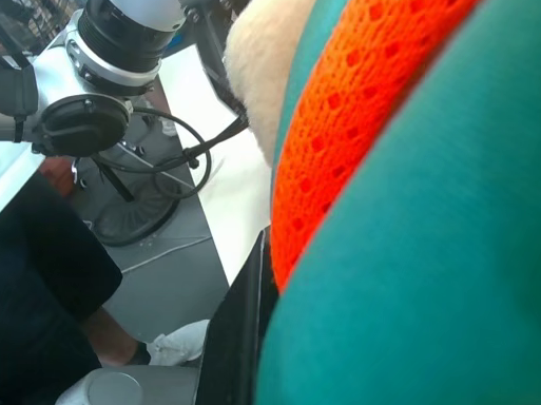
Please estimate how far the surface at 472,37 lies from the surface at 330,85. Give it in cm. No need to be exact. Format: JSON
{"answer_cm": 2}
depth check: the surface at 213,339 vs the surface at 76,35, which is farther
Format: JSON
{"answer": "surface at 76,35"}
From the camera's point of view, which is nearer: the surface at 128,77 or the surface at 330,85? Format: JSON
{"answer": "surface at 330,85"}
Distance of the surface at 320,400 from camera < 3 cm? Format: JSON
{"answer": false}
